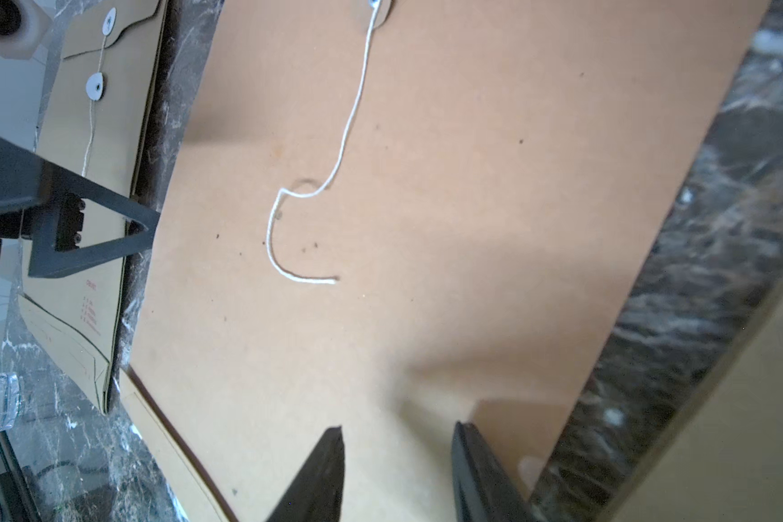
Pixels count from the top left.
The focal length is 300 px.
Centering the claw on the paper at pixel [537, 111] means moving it 4.2cm right and 8.7cm up.
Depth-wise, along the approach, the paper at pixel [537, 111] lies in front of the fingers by 4.2cm.
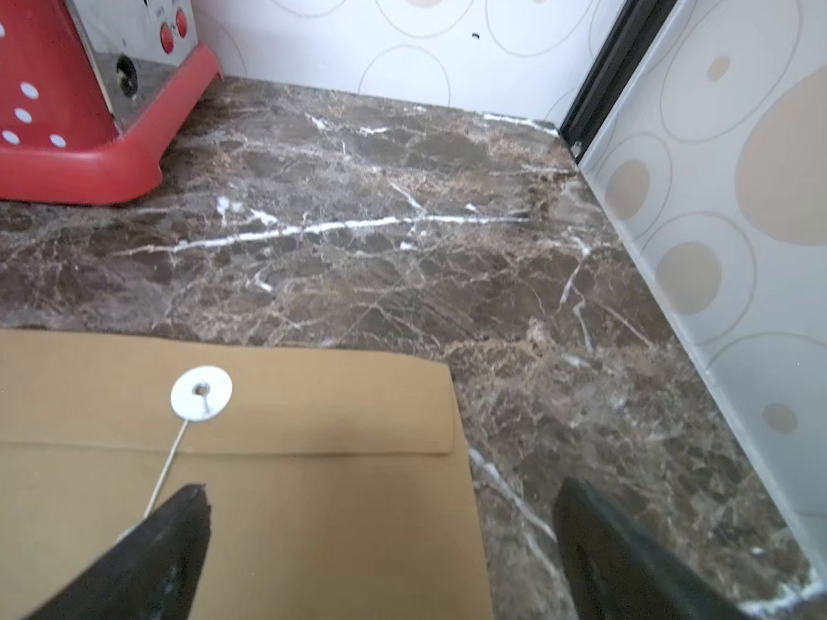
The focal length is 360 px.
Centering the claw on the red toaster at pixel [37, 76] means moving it 16.0cm left and 9.6cm up.
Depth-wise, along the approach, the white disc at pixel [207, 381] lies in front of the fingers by 7.1cm.
